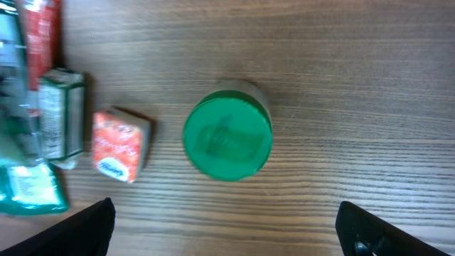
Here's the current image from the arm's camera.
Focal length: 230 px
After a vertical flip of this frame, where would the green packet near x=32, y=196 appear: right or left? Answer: left
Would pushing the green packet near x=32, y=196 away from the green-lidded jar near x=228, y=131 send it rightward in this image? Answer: no
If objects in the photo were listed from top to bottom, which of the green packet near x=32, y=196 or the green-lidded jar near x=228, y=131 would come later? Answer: the green packet
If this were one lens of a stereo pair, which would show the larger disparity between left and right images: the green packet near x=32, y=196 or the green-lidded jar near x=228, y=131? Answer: the green-lidded jar
